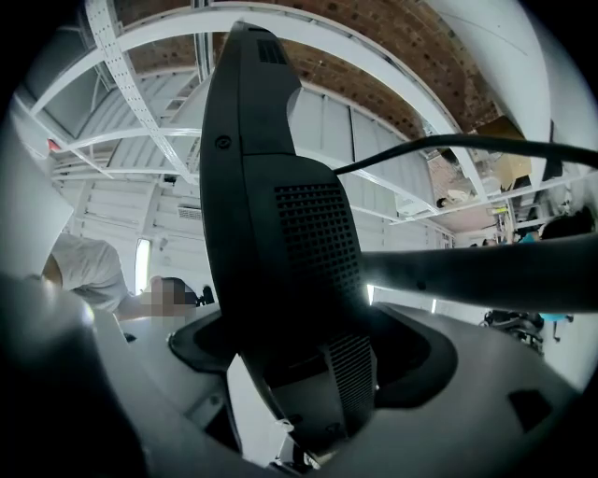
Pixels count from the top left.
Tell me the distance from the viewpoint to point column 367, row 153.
76.8 cm.
